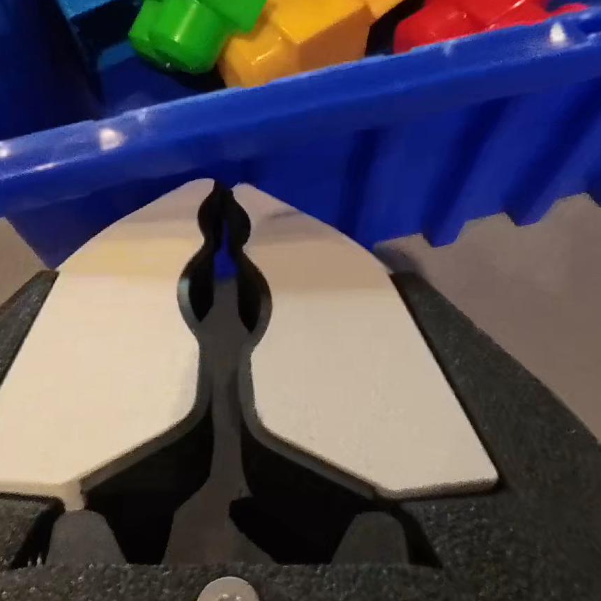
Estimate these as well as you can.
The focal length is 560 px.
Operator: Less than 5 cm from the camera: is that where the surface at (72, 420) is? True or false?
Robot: False
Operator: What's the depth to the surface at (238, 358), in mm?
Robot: 188 mm
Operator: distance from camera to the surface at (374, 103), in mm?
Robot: 106 mm
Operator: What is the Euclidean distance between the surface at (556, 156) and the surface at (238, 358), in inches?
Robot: 5 in
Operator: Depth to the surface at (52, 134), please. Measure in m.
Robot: 0.10 m
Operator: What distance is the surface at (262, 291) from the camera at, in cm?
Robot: 9 cm
